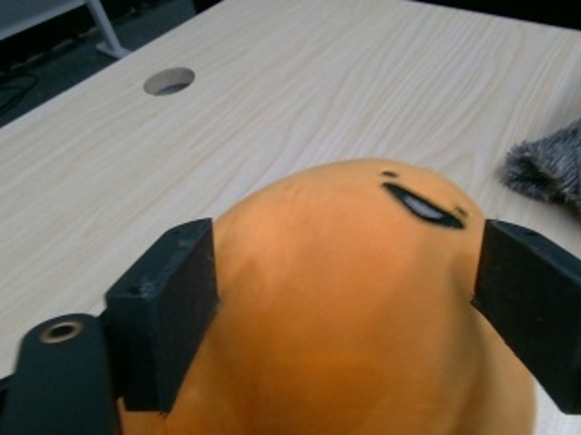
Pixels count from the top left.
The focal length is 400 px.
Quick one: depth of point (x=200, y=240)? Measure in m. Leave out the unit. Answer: 0.091
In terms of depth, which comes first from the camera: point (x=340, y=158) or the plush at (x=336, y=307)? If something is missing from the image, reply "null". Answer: plush at (x=336, y=307)
